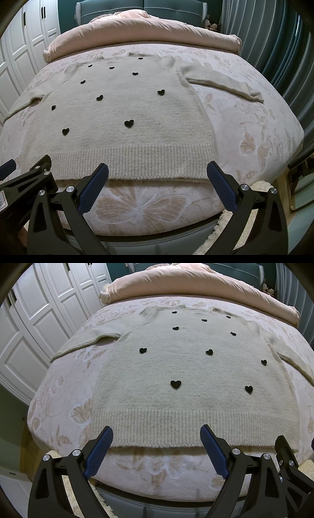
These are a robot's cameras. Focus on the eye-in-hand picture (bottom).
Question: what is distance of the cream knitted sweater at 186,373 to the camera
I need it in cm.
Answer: 25.4 cm

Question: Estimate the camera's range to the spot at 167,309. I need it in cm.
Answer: 44.1 cm

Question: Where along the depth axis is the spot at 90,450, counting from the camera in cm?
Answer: 7.4 cm

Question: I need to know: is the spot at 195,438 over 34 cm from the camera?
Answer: Nope

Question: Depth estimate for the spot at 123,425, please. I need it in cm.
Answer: 20.8 cm

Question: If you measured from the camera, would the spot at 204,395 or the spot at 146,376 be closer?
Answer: The spot at 204,395

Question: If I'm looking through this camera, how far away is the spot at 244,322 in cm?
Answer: 36.1 cm

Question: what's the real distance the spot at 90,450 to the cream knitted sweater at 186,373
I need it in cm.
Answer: 22.9 cm

